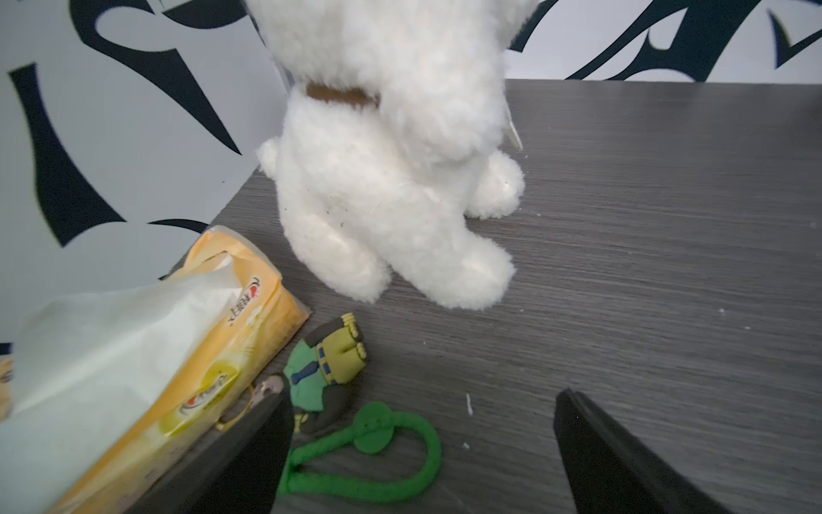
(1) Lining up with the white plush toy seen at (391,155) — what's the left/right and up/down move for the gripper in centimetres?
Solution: Left by 1.1 cm and up by 6.5 cm.
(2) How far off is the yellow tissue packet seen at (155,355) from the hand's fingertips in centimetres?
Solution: About 14.1 cm.
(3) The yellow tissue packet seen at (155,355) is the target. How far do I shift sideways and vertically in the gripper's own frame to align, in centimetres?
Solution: Left by 13.2 cm and down by 2.2 cm.
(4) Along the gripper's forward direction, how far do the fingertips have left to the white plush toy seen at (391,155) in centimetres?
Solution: About 7.0 cm.
